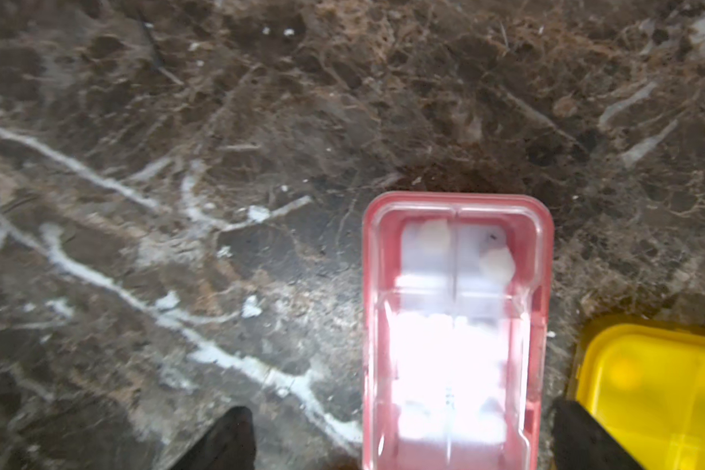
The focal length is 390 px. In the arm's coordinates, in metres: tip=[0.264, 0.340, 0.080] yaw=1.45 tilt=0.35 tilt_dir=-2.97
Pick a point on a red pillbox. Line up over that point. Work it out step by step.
Red pillbox: pixel (457, 341)
Going straight down, the gripper lands at: (421, 325)
Offset right in the picture ≈ 0.015 m
Offset up in the picture ≈ -0.004 m
Picture right, in the arm's axes = (cos(yaw), sin(yaw)) = (cos(1.45), sin(1.45)) = (0.121, 0.993)
Picture up, in the arm's axes = (-sin(yaw), cos(yaw)) = (-0.993, 0.121)
Move = offset right * picture right + offset up * picture up = 0.015 * (0.121, 0.993) + (-0.004) * (-0.993, 0.121) = (0.006, 0.014) m
New position = tip + move = (0.264, 0.340) + (0.006, 0.014) = (0.270, 0.354) m
Length of the move = sqrt(0.006^2 + 0.014^2) = 0.015 m
Lined up before moving (within 0.02 m)? 0.015 < 0.02, so yes
